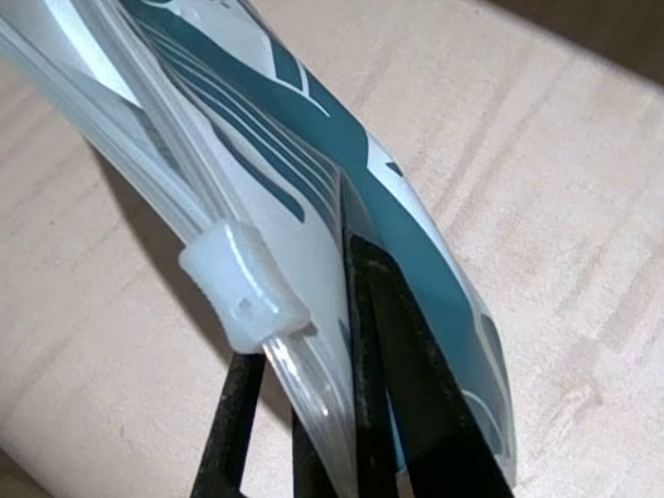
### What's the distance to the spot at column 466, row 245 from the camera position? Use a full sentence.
From the lens, the spot at column 466, row 245 is about 247 mm away.

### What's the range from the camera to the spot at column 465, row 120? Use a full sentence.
From the viewpoint of this photo, the spot at column 465, row 120 is 262 mm away.

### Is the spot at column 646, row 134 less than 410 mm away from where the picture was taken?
yep

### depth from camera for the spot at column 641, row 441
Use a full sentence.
From the viewpoint of this photo, the spot at column 641, row 441 is 221 mm away.

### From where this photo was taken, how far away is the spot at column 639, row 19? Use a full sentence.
The depth at the spot at column 639, row 19 is 269 mm.

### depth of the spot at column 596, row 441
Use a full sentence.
Seen from the camera, the spot at column 596, row 441 lies at a depth of 222 mm.

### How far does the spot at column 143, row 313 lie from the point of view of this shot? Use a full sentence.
The picture puts the spot at column 143, row 313 at a depth of 249 mm.

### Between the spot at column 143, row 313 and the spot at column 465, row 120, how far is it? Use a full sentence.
The spot at column 465, row 120 and the spot at column 143, row 313 sit about 118 mm from each other.

